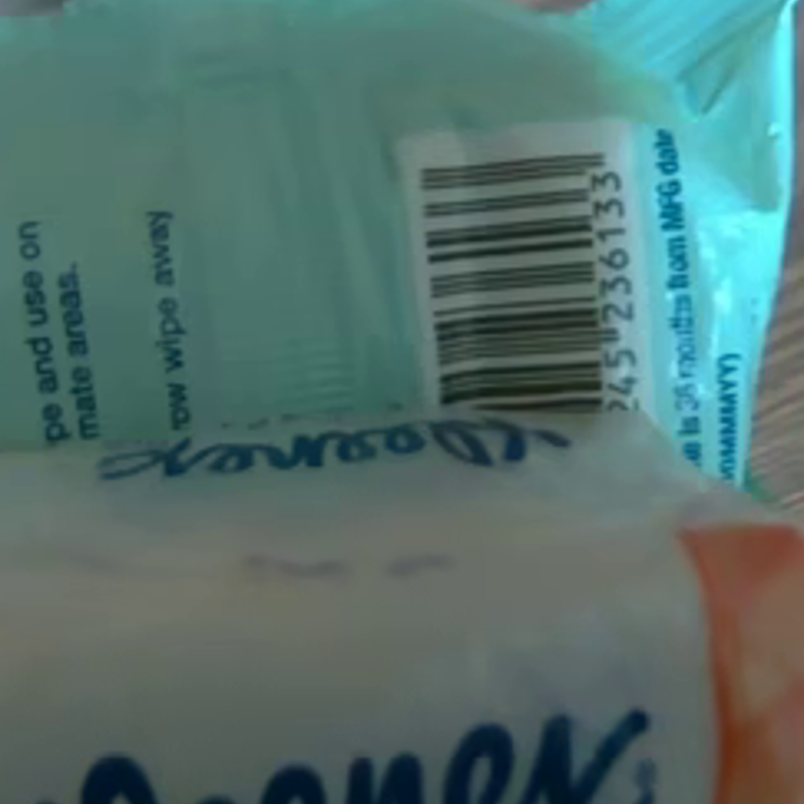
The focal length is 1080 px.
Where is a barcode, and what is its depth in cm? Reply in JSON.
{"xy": [521, 352], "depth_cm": 6.6}
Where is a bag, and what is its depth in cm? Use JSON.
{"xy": [286, 709], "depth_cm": 4.8}
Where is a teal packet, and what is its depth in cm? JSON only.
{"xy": [226, 200], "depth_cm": 6.5}
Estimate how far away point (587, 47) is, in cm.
7.0
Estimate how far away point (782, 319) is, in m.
0.192
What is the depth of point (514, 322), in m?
0.066
